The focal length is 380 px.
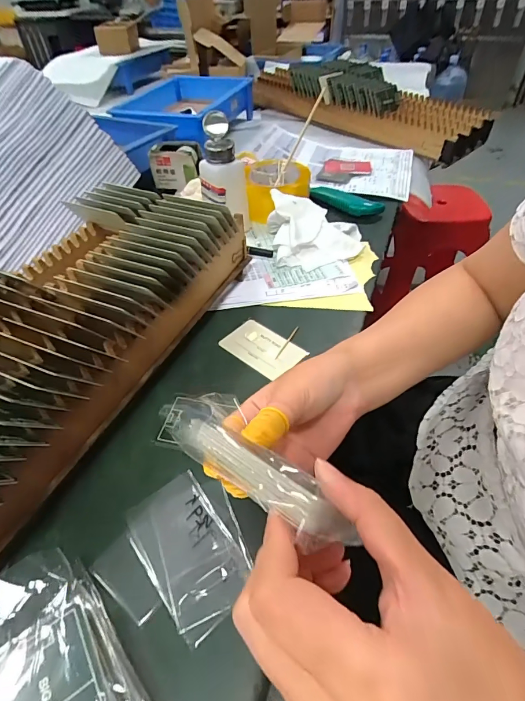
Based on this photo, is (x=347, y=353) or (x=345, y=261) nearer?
(x=347, y=353)

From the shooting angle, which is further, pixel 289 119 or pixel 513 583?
pixel 289 119

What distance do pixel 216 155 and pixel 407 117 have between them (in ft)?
1.572

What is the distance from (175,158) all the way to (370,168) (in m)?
0.352

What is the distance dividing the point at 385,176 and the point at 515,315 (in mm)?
506

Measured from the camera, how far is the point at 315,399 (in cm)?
26.7

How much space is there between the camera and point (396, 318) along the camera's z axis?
0.348 m

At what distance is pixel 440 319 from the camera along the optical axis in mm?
339

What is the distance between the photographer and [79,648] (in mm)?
218

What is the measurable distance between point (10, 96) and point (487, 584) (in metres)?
0.729

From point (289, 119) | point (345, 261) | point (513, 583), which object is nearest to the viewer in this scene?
point (513, 583)

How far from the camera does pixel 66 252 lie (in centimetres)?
43.6

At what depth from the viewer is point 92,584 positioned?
0.850 ft

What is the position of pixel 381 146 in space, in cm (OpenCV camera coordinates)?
(23.9, -41.0, 76.9)

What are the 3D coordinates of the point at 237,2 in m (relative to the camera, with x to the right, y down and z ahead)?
(-0.143, -1.989, 2.180)

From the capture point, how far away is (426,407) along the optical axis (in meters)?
0.471

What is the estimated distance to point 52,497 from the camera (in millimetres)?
295

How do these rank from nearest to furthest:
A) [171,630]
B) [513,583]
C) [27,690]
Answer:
[27,690]
[171,630]
[513,583]

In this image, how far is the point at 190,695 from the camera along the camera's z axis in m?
0.226

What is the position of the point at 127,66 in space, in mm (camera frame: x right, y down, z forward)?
(-378, -791, 1063)

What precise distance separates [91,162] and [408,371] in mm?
494

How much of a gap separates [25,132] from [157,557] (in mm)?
518

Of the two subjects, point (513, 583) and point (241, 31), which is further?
point (241, 31)
